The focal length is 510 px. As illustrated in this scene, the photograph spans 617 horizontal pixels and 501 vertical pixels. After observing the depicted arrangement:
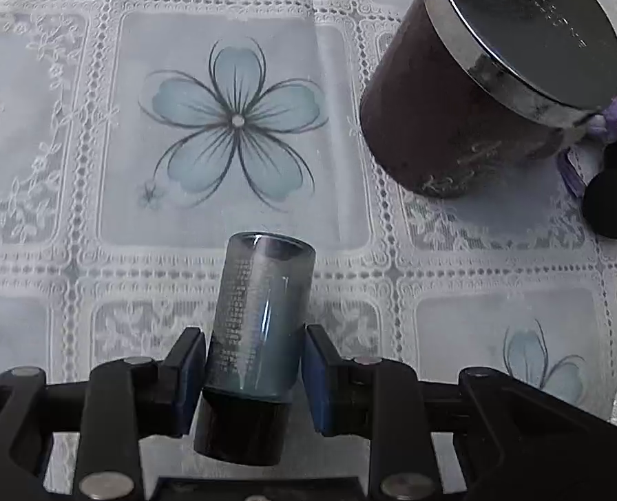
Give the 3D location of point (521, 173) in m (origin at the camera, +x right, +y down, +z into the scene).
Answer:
(0.109, -0.037, 0.244)

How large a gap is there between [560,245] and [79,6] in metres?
0.264

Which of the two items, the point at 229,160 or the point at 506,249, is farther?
the point at 506,249

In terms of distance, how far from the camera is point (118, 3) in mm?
212

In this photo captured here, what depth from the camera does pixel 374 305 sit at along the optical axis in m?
0.205

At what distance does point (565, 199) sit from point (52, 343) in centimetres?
25.0

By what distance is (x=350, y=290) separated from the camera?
20.4 centimetres

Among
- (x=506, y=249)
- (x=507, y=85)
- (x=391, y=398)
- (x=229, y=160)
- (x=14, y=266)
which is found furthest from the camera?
(x=506, y=249)

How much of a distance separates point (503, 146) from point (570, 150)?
0.369ft

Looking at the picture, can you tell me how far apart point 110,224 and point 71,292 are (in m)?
0.030

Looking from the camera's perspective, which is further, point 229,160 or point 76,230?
point 229,160

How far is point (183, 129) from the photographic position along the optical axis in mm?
204

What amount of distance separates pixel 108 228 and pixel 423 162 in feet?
0.414

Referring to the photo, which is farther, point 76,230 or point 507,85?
point 76,230

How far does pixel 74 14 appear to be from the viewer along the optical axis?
0.205 metres

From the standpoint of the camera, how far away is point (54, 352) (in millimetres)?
169

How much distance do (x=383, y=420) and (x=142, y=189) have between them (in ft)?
0.476

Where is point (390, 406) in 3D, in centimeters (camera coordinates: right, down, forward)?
(1.5, 2.8, 8.8)

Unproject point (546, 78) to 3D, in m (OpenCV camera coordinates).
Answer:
(0.074, -0.051, 0.139)

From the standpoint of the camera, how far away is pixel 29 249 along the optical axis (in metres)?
0.175

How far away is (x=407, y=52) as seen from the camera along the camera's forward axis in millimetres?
172

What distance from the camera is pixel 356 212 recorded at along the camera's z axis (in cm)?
21.4

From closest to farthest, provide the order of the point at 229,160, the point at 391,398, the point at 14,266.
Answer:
the point at 391,398
the point at 14,266
the point at 229,160
